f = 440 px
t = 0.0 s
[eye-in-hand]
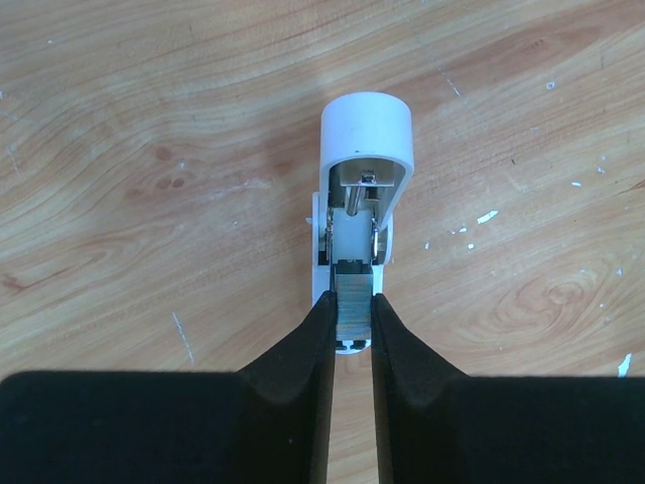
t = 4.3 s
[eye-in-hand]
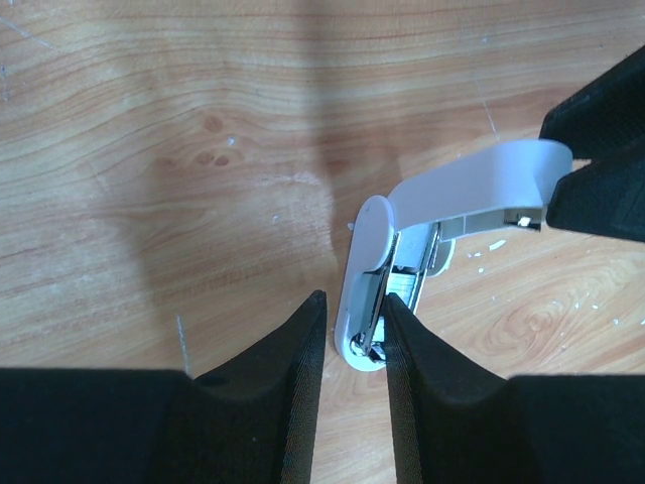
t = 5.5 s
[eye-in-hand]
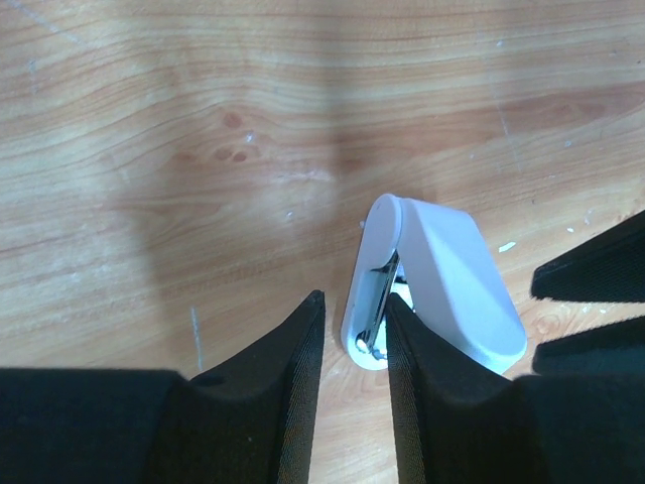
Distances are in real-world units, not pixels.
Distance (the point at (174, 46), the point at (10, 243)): 7.3 centimeters
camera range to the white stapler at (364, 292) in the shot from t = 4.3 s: 15.4 centimeters
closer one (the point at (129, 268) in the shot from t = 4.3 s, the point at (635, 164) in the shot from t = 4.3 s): the point at (635, 164) in the shot from t = 4.3 s
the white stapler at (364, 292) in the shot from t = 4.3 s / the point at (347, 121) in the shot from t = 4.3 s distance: 6.0 centimeters
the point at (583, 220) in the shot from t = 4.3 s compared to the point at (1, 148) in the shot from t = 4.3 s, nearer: the point at (583, 220) in the shot from t = 4.3 s
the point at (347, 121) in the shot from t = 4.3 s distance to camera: 15.2 centimeters
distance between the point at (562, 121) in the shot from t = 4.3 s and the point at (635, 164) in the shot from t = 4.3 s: 2.7 centimeters
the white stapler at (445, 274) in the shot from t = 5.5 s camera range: 11.3 centimeters
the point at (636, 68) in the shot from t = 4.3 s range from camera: 8.6 centimeters
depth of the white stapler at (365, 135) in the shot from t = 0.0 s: 9.2 centimeters
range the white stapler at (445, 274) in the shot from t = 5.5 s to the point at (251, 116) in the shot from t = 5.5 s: 7.9 centimeters
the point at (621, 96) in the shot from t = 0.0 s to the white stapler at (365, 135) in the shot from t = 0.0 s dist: 12.9 centimeters
